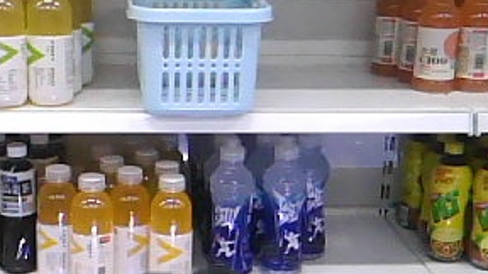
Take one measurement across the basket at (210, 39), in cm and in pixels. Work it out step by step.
Actual size ≈ 14.5 cm
Edges: (136, 39), (261, 39)
Apparent size = 261 - 136 = 125 px
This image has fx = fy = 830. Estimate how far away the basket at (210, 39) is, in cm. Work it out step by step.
Depth = focal length × actual size / apparent size = 830 × 14.5 / 125 = 96.3 cm
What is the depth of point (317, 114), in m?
1.051
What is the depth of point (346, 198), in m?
1.415
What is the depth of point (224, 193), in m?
1.116
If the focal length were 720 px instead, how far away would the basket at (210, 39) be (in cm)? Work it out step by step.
Depth = focal length × actual size / apparent size = 720 × 14.5 / 125 = 83.5 cm
